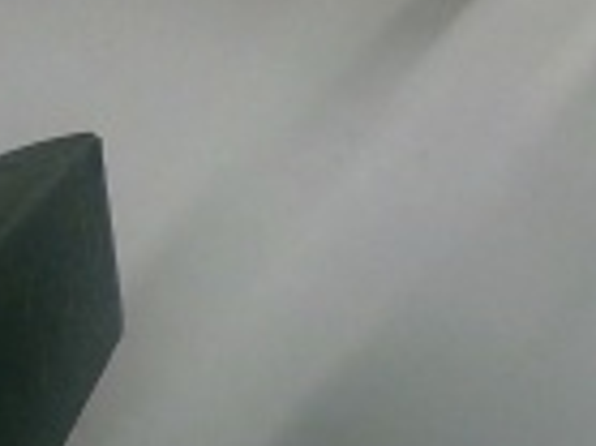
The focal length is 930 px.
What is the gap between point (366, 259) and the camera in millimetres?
134

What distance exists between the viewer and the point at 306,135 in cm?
14.9

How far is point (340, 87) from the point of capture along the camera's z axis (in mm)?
154

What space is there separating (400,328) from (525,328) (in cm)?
1.7

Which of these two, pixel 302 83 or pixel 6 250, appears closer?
pixel 6 250

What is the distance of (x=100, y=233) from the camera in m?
0.105

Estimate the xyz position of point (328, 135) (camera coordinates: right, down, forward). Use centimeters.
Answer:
(0.5, -1.4, 14.8)

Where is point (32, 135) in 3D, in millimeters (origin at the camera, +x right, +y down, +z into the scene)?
(-43, -15, 161)

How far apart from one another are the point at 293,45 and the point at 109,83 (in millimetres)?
32

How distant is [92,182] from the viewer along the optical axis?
10.2 cm

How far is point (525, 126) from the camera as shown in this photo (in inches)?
5.58

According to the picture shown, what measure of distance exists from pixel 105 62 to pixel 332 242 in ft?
0.191

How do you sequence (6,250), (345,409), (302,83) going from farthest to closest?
(302,83)
(345,409)
(6,250)

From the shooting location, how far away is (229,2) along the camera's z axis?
0.560 feet

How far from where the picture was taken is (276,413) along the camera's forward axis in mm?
123

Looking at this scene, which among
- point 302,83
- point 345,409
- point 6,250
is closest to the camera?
point 6,250

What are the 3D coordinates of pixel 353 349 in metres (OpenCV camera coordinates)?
(0.008, 0.017, 0.126)

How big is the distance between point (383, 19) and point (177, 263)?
0.056 metres

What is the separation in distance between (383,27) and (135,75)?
0.044 metres

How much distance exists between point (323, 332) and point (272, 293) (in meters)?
0.010

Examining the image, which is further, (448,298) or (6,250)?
(448,298)

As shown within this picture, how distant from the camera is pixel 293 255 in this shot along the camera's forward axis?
13.7 cm
